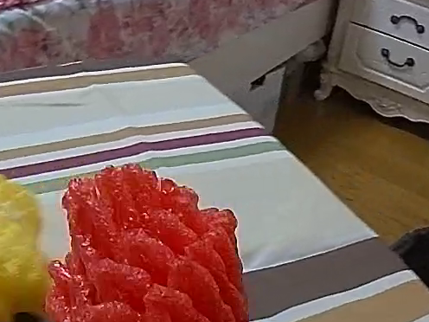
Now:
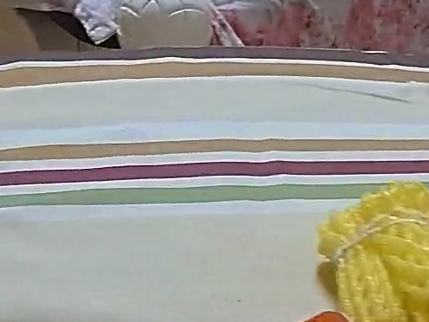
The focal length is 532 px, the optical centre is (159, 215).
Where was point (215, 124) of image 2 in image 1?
out of view
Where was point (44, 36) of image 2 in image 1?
out of view
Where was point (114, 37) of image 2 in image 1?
out of view
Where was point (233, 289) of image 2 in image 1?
out of view
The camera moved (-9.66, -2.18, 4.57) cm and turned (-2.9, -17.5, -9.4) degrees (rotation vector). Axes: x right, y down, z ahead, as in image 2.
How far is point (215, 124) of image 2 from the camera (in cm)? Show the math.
Same point in image 1: out of view, so can't triangulate
Estimated depth ≈ 30.9 cm
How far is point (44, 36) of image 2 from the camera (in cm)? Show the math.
Same point in image 1: out of view, so can't triangulate
Estimated depth ≈ 67.2 cm
